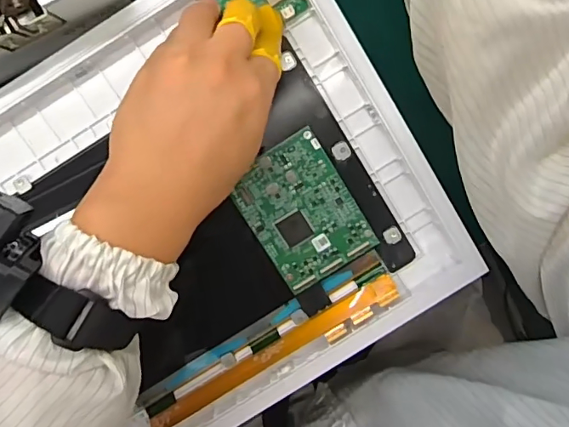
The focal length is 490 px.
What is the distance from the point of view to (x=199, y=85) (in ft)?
0.81

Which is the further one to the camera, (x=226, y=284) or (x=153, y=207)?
(x=226, y=284)

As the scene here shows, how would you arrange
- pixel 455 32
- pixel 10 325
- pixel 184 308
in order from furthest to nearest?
pixel 184 308 > pixel 455 32 > pixel 10 325

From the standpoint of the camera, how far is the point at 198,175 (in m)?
0.25

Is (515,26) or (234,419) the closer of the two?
(515,26)

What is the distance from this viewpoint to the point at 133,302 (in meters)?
0.24

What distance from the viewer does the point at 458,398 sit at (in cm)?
30.7

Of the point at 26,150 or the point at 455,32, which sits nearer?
the point at 455,32

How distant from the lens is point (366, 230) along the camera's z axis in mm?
338

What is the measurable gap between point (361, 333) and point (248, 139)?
0.16 metres

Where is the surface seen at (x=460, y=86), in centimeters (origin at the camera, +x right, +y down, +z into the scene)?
(9.5, -6.9, 26.2)

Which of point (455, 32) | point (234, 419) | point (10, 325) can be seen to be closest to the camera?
point (10, 325)

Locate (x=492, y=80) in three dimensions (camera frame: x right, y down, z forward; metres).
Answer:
(0.111, -0.071, 0.257)

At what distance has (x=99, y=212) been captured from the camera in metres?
0.24

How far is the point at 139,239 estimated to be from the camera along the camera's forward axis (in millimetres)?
236

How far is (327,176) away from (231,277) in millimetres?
222

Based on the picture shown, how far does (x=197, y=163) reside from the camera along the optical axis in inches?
9.74

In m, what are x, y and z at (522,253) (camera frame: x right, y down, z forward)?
(0.144, 0.024, 0.291)

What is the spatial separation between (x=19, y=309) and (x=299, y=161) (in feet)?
0.60

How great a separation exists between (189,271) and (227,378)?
0.17 metres

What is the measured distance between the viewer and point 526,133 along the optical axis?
0.845 feet

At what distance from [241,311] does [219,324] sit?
0.082ft

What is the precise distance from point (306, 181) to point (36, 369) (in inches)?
7.45
